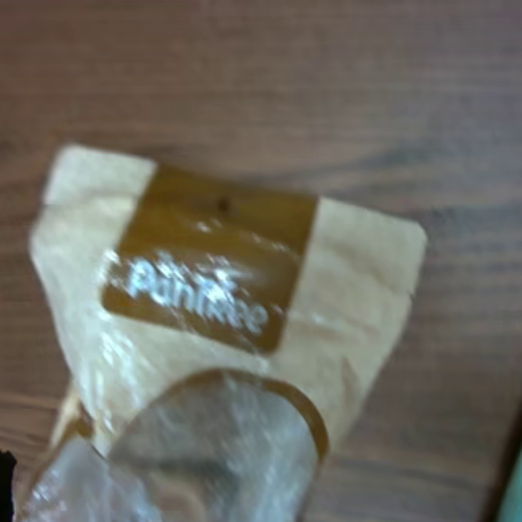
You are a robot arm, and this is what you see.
How far must the fingertips go to be at the snack bag @ x=235, y=296? Give it in mm. Return JSON.

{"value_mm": 104}

